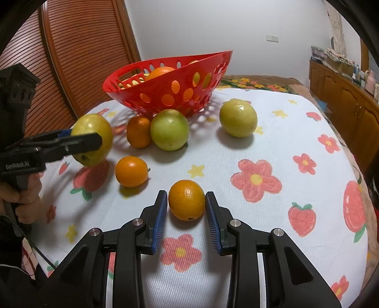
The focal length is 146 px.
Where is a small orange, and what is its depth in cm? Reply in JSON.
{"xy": [187, 200], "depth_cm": 10.8}
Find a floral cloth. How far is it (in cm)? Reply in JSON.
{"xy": [272, 154], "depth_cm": 15.5}
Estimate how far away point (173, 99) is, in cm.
18.1
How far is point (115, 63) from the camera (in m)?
0.877
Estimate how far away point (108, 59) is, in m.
0.797
